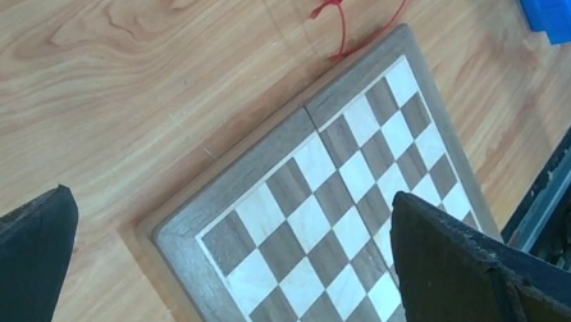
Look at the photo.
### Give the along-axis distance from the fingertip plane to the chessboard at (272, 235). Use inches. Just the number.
3.9

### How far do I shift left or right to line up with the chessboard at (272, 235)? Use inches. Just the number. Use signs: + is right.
1.0

